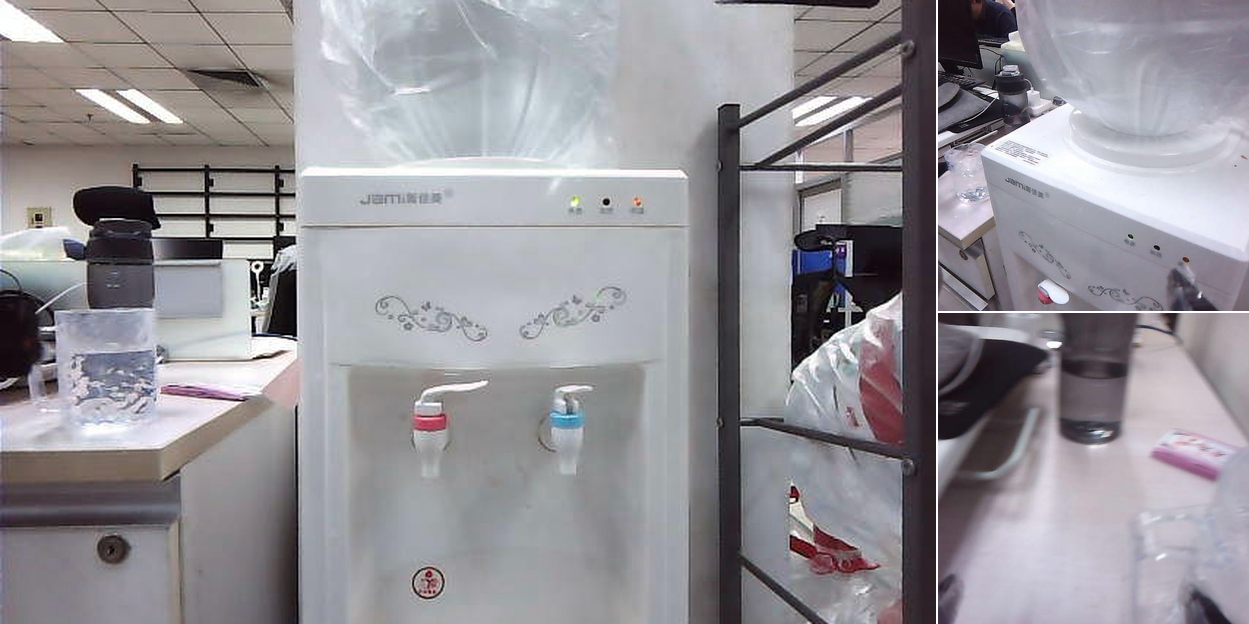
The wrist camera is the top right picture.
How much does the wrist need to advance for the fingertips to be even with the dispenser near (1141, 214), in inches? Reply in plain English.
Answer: To be level with the dispenser near (1141, 214), the gripper must still advance 5.0 inches.
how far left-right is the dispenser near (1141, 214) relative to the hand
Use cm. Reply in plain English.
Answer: The off-center distance of the dispenser near (1141, 214) from the gripper centerline is 5.9 centimeters right.
